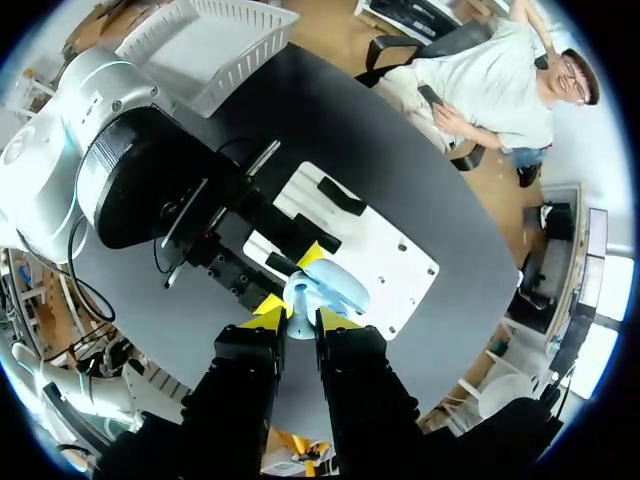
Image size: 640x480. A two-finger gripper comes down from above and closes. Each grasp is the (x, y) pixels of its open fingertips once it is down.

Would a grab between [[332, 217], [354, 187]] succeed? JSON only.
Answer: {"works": true}

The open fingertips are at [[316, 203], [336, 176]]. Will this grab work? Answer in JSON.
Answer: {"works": true}

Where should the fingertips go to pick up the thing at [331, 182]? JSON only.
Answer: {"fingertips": [[329, 210], [346, 186]]}

